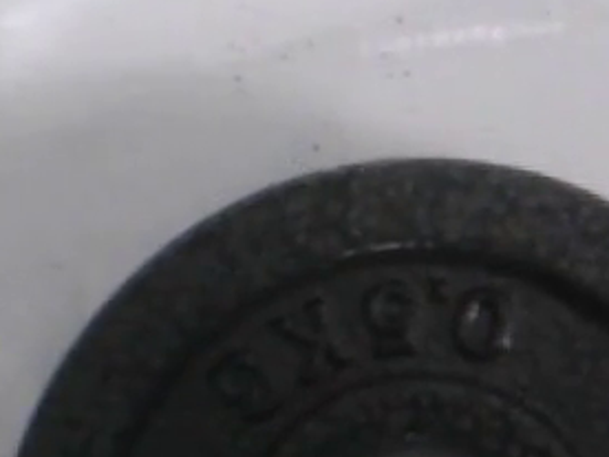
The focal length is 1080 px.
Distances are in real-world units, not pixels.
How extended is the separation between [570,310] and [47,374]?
5.8 centimetres

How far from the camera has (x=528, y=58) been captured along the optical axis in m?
0.127

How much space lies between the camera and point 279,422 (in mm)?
111

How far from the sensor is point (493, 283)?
11.0 cm

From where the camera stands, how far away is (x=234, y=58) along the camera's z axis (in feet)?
0.426

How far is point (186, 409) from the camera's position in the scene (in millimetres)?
114

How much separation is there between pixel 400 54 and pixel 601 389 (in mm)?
46

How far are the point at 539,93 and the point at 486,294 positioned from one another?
2.9cm

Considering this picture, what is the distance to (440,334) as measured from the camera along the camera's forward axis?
0.361 ft

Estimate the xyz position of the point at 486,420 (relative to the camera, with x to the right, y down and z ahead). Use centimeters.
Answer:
(1.8, 2.0, 10.9)

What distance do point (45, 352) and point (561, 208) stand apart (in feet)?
0.195

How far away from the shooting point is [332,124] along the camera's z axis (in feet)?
0.418

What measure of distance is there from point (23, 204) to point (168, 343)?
0.028m

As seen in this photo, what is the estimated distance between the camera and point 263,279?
0.367 ft

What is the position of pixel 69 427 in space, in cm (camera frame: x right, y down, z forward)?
(-2.4, 2.0, 11.5)

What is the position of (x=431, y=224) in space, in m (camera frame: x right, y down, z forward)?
(0.013, 0.000, 0.110)

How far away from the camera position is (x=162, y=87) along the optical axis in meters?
0.130

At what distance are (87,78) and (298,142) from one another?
26 mm
